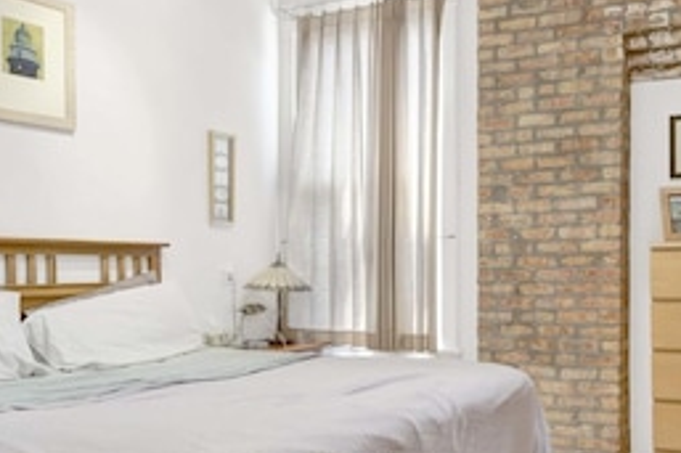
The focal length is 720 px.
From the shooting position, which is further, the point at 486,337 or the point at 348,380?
the point at 486,337

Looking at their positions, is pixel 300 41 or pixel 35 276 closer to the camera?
pixel 35 276

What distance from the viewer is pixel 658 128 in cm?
350

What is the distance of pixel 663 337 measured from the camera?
9.90ft

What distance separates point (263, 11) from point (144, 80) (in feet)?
3.72

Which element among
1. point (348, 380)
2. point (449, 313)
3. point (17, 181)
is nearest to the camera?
point (348, 380)

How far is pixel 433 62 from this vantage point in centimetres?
425

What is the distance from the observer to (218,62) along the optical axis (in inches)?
178

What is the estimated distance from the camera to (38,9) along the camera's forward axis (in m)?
3.55

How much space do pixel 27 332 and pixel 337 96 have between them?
2.28 metres

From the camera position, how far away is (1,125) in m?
3.45

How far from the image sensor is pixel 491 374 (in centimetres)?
259

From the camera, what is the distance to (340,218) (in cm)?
459

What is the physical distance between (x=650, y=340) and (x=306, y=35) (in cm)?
287

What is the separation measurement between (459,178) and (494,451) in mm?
2080

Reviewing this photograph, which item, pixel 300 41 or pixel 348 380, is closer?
pixel 348 380

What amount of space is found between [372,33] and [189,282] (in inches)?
72.5

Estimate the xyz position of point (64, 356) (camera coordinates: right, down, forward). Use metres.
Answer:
(-1.07, 0.53, 3.11)

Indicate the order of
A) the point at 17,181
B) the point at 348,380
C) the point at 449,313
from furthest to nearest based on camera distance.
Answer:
the point at 449,313 > the point at 17,181 > the point at 348,380

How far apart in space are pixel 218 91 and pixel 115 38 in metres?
0.73

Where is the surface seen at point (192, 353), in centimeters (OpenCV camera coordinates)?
(-65, 59, 347)

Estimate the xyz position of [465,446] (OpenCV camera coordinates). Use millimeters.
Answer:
(406, 700, 2228)

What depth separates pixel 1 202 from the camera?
3.43 metres
